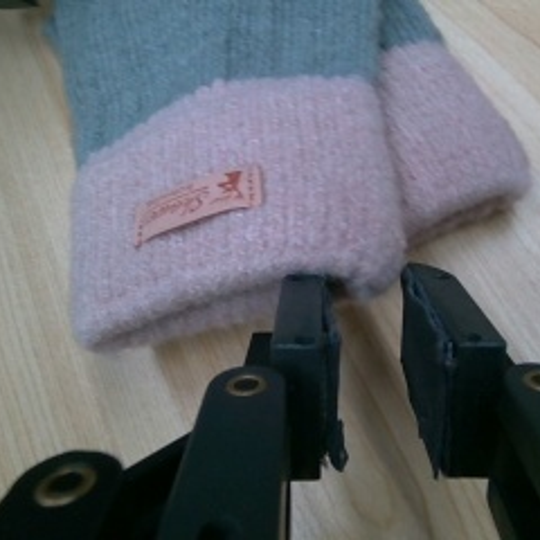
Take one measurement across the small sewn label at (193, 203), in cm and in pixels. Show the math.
Physical size ≈ 3.3 cm
Edges: (135, 224), (259, 181)
Apparent size = sqrt((259 - 135)^2 + (224 - 181)^2) = 131 px
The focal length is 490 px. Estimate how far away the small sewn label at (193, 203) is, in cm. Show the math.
Depth = focal length * physical size / apparent size = 490 * 3.3 / 131 = 12.3 cm
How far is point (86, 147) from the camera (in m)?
0.145
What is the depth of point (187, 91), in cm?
13.8
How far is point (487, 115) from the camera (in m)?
0.134
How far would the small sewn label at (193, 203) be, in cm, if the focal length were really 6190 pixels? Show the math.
Depth = focal length * physical size / apparent size = 6190 * 3.3 / 131 = 155.9 cm
